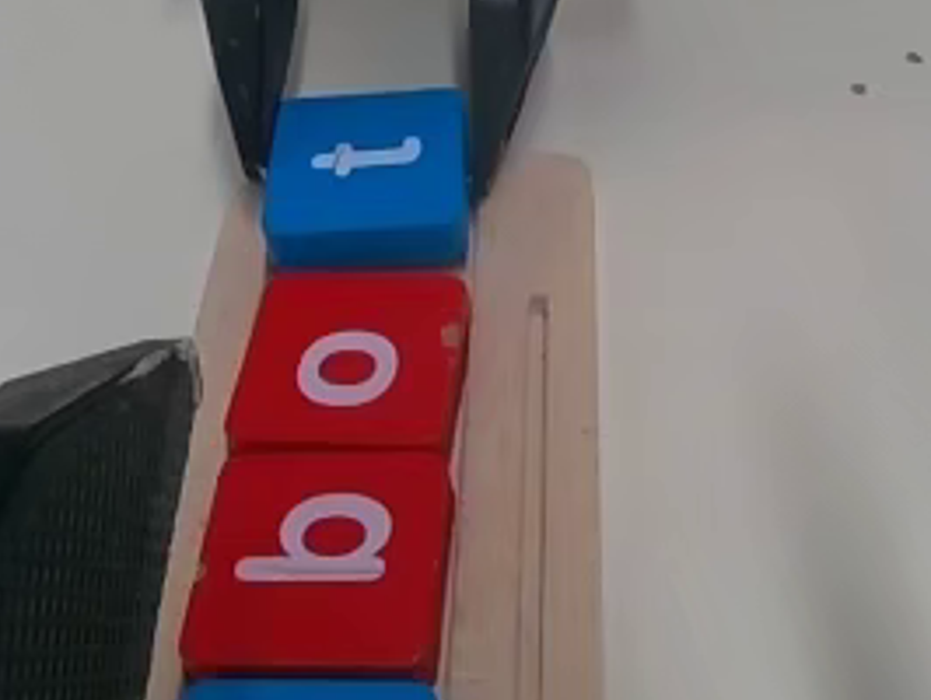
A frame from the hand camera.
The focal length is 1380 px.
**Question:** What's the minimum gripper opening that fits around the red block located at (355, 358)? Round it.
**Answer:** 3 centimeters.

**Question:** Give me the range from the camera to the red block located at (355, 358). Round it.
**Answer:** 19 centimeters.

